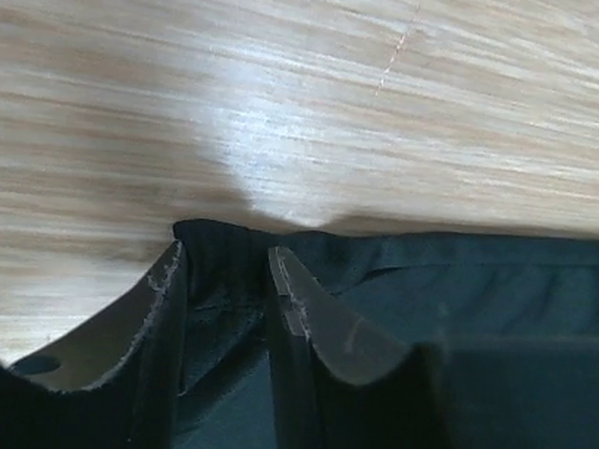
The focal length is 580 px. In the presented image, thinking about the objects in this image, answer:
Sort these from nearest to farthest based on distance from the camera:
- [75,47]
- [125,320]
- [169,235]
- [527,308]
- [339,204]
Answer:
[125,320]
[75,47]
[169,235]
[339,204]
[527,308]

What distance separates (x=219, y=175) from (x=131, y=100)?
0.101ft

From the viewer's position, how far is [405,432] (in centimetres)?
4.8

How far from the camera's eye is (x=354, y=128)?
15.8cm

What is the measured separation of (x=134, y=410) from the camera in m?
0.07

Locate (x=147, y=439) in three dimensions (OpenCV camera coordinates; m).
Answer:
(-0.022, 0.031, 0.085)

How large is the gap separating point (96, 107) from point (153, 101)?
1.3cm

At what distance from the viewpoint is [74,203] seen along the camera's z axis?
0.13 metres

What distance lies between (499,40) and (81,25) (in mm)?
115

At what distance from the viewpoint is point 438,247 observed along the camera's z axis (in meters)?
0.19

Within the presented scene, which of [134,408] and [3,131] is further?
[3,131]

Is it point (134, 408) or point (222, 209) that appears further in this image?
point (222, 209)

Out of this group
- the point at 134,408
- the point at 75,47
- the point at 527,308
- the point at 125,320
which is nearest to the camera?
the point at 134,408

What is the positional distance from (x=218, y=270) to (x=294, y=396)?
0.229 feet

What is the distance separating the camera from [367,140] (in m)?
0.16

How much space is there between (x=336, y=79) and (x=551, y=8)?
70mm

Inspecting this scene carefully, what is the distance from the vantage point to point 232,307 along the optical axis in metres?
0.16

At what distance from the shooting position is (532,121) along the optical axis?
0.613 ft

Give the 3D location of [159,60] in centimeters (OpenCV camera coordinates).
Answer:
(-3.2, -3.7, 12.5)

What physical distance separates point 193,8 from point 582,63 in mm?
127

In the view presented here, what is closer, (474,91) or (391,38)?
(391,38)

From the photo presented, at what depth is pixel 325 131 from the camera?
154mm

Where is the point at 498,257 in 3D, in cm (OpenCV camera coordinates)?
(6.9, 1.1, 21.1)
